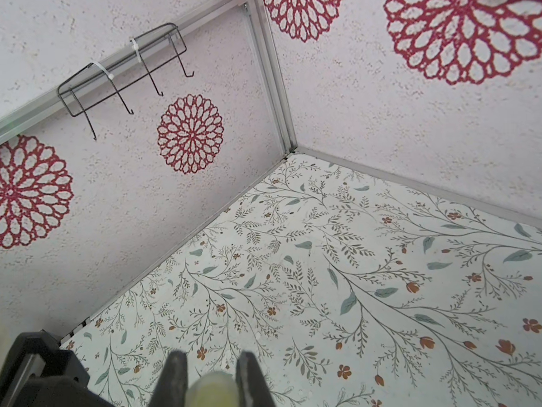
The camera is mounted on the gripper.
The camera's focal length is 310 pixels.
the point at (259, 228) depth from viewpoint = 64 cm.
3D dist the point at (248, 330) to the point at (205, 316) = 9 cm.
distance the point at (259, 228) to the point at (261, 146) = 27 cm.
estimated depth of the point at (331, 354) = 43 cm.
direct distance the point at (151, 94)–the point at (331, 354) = 53 cm.
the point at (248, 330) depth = 48 cm.
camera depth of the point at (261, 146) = 83 cm.
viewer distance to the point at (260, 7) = 66 cm.
